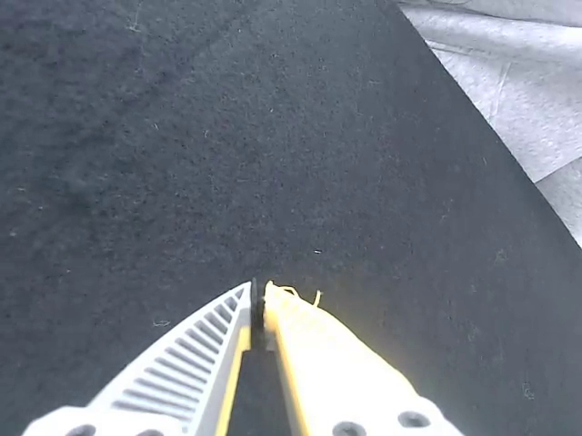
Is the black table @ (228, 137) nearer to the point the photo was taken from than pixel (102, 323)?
No.
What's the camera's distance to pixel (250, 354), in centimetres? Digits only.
17.6
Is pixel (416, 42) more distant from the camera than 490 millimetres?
No.
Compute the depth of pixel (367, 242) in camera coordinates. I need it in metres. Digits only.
0.244
